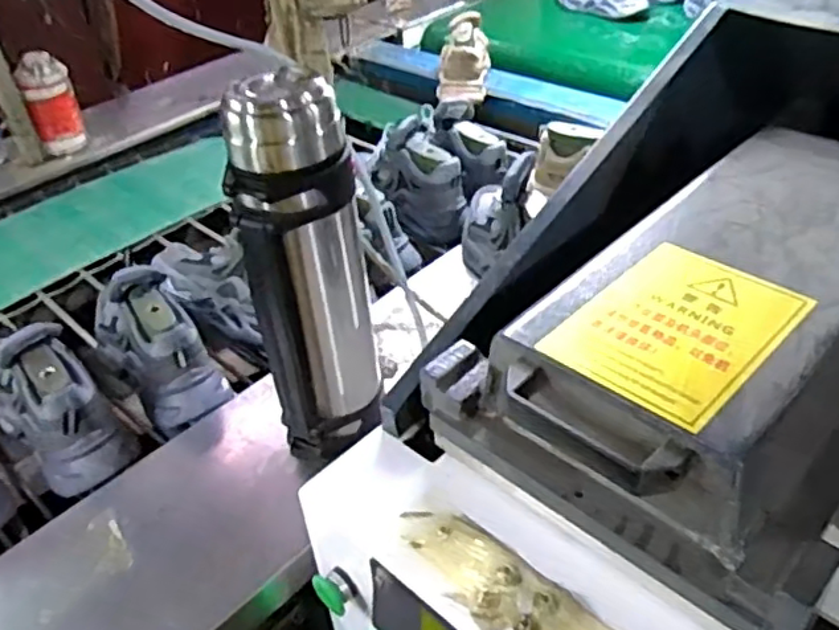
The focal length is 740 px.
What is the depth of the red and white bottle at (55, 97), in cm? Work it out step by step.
Endpoints: (31, 50), (73, 153)
Real span ~ 22.0 cm
Span in pixels = sqrt((73 - 31)**2 + (153 - 50)**2) = 111 px
Depth = focal length * real span / span in pixels = 740 * 22.0 / 111 = 146.7 cm
